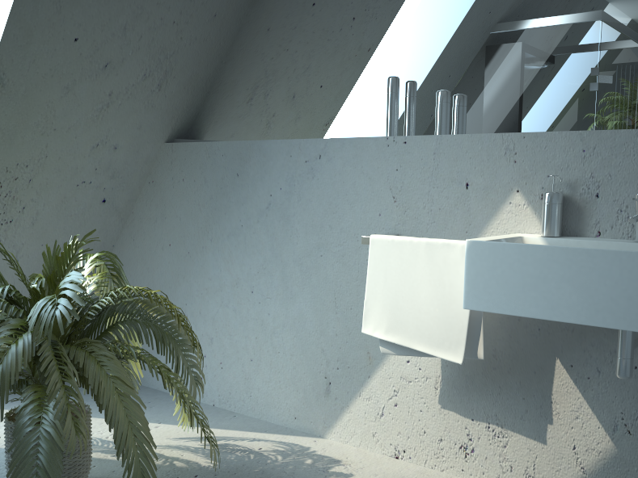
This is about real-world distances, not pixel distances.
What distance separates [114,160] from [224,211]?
574mm

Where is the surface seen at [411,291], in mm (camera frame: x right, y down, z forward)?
(311, 176, 2419)

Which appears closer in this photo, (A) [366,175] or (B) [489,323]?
(B) [489,323]

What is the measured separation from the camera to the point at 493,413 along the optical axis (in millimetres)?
2479

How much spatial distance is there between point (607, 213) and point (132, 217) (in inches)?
91.0

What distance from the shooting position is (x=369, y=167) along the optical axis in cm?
274

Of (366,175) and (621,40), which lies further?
(366,175)

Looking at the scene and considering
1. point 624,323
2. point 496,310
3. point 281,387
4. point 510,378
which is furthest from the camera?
point 281,387

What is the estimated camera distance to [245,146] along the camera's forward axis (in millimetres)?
3124

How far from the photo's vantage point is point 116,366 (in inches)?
83.8

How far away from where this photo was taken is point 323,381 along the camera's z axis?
9.61 feet

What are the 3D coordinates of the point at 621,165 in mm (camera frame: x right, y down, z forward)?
(917, -222, 2186)

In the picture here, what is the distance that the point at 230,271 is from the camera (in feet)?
10.6

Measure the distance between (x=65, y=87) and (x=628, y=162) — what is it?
2091 millimetres

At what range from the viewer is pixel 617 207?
2.20m

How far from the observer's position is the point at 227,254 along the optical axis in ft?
10.6

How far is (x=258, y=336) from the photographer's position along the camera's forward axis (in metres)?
3.14

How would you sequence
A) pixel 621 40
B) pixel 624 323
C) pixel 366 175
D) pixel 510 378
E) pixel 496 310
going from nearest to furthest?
pixel 624 323 < pixel 496 310 < pixel 621 40 < pixel 510 378 < pixel 366 175

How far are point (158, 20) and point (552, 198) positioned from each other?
172 cm

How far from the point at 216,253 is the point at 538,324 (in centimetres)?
151

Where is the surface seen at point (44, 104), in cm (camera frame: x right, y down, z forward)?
(-109, -53, 284)

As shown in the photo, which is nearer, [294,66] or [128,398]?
[128,398]

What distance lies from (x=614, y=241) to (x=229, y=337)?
175 cm
